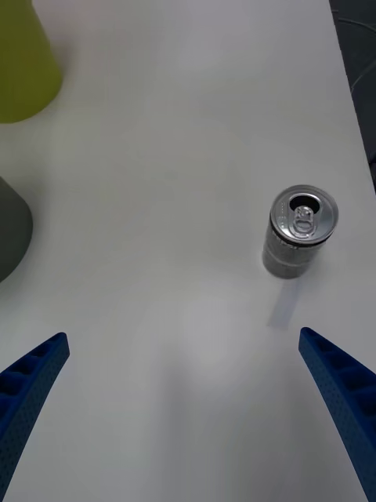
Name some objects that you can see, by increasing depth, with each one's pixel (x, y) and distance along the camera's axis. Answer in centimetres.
- silver soda can: [302, 217], 24.5 cm
- olive green cup: [30, 77], 44.6 cm

